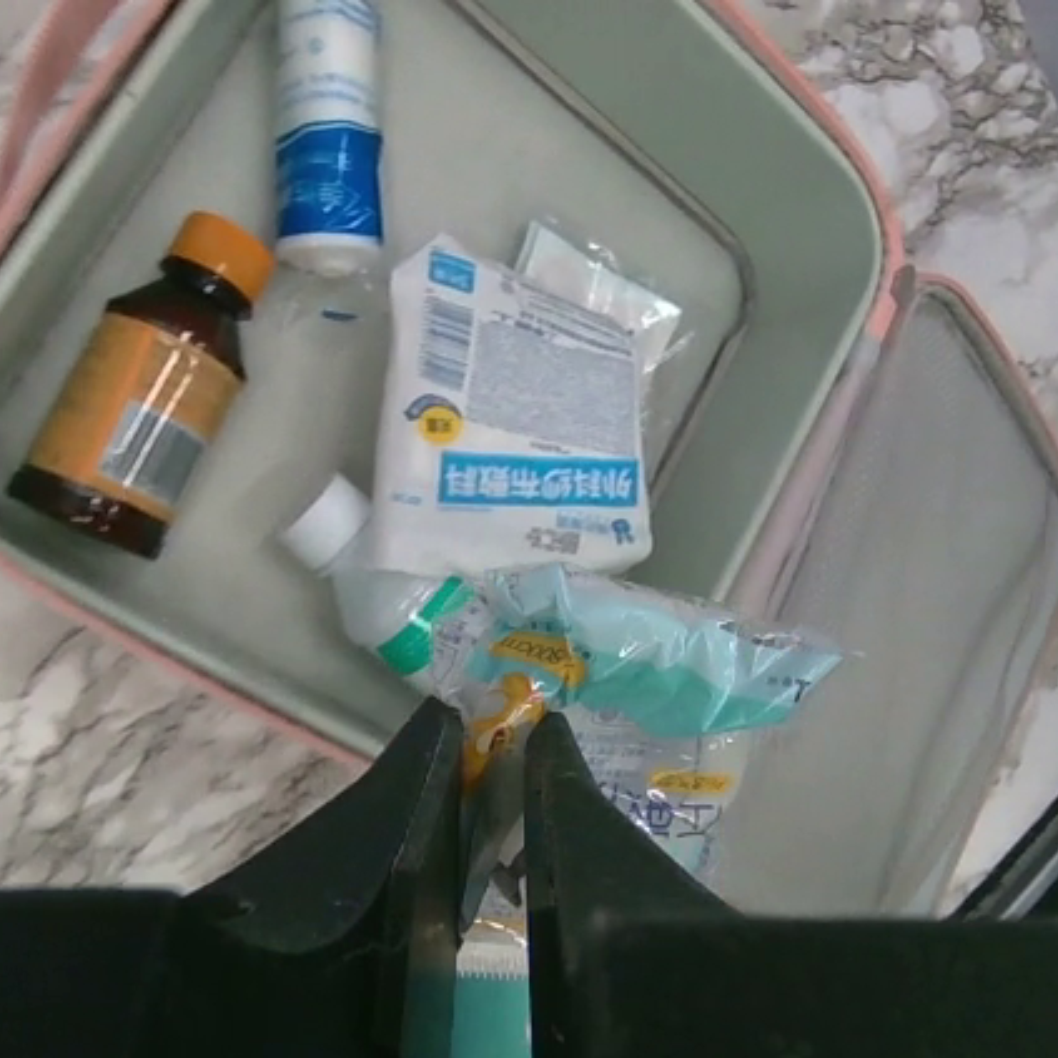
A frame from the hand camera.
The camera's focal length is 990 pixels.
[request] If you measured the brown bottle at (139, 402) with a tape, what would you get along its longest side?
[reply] 100 millimeters.
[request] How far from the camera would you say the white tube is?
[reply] 294 millimeters.
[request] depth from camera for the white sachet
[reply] 318 millimeters.
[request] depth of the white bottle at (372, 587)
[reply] 304 millimeters.
